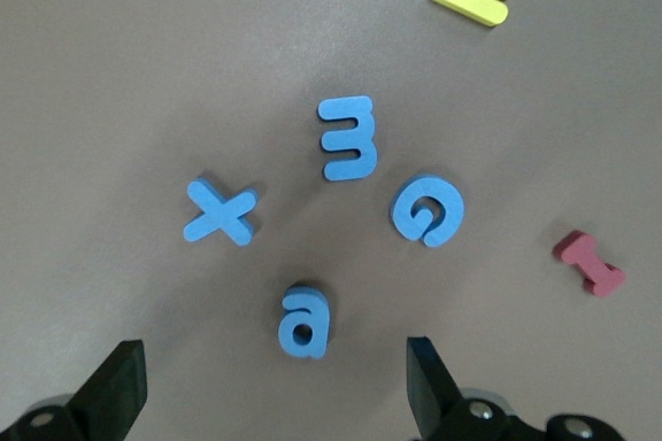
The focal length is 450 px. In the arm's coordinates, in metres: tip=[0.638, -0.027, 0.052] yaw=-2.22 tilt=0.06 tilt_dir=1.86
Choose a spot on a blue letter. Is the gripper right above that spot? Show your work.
Blue letter: at (307, 307)
Where the gripper would land: (285, 292)
Gap right in the picture ≈ 0.010 m
Gap up in the picture ≈ -0.006 m
Picture right, in the arm's axes = (cos(yaw), sin(yaw)) = (cos(-2.22), sin(-2.22)) = (-0.605, -0.797)
Picture up, in the arm's axes = (-sin(yaw), cos(yaw)) = (0.797, -0.605)
Move = gap right × picture right + gap up × picture up = 0.010 × (-0.605, -0.797) + (-0.006) × (0.797, -0.605) = (-0.011, -0.004) m
Goal = tip + move = (0.638, -0.027) + (-0.011, -0.004) = (0.627, -0.031) m
Distance to move = √((-0.011)² + (-0.004)²) = 0.012 m
Lined up (within 0.02 m)? 0.012 < 0.02, so yes
